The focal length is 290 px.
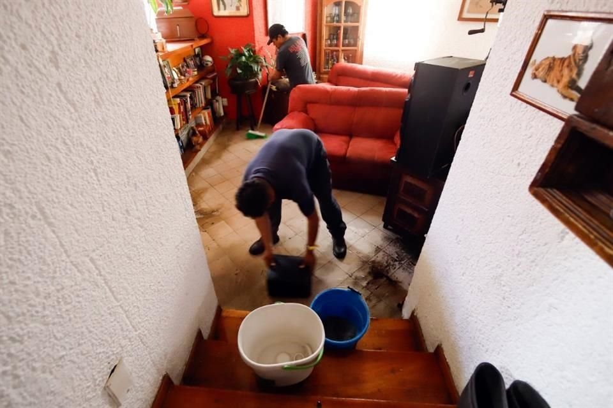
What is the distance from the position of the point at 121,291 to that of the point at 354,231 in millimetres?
1905

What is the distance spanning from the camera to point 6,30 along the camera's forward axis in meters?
0.45

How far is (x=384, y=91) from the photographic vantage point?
9.71 feet

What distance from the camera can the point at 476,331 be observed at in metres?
0.97

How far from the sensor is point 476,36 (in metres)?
4.06

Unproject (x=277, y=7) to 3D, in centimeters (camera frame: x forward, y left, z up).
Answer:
(402, 40, 269)

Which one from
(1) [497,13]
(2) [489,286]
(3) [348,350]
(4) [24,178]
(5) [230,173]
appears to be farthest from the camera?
(1) [497,13]

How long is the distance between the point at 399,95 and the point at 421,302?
84.4 inches

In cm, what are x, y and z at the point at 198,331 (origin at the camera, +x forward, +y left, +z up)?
(133, 49, -58)

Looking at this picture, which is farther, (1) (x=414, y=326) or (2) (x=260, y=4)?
(2) (x=260, y=4)

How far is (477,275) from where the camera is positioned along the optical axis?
38.2 inches

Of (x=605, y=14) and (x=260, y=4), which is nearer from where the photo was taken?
(x=605, y=14)

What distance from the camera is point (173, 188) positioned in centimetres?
106

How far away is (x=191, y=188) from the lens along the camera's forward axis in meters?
2.96

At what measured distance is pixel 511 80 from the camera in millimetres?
787

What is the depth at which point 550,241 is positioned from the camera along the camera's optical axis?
65 cm

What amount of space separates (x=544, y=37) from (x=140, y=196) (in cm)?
107

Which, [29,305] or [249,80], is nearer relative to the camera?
[29,305]

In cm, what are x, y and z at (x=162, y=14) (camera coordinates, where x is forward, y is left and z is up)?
(340, 166, 218)

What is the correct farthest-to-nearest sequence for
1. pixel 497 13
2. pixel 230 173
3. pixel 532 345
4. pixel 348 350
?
pixel 497 13 > pixel 230 173 > pixel 348 350 > pixel 532 345

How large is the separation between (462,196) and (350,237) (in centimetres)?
136

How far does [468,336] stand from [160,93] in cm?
131

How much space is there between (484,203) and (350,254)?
138cm
